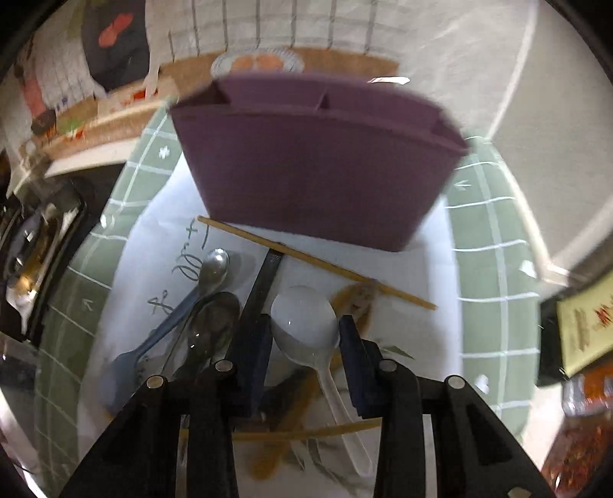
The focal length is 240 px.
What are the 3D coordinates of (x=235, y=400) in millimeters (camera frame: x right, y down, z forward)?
(-22, 44, 62)

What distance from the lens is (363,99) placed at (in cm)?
14.5

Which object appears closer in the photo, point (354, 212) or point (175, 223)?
point (354, 212)

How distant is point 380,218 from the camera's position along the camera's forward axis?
0.508ft

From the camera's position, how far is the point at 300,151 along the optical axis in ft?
0.39

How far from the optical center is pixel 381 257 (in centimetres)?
18.1

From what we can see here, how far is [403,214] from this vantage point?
147 millimetres

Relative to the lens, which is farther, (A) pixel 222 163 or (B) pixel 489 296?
(B) pixel 489 296

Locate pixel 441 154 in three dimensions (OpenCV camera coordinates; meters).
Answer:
(0.073, -0.057, 0.102)

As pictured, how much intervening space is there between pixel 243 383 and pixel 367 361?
0.149ft

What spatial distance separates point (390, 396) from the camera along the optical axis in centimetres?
6.1

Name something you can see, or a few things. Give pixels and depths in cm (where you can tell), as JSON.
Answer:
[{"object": "purple divided utensil holder", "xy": [318, 169], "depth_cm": 12.8}, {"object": "red packet", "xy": [582, 391]}, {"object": "clear plastic spoon", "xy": [307, 326]}, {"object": "dark spoon", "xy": [215, 322], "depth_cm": 15.1}, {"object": "blue-handled metal spoon", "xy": [172, 314], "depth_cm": 15.2}, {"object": "wooden spoon", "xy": [356, 303], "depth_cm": 15.2}]

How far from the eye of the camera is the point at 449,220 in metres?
0.20

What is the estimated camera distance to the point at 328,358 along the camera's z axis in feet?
0.37

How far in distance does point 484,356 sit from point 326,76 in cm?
25.4

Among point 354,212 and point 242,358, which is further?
point 354,212

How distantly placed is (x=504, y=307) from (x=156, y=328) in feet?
0.92

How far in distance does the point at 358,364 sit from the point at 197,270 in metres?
0.14
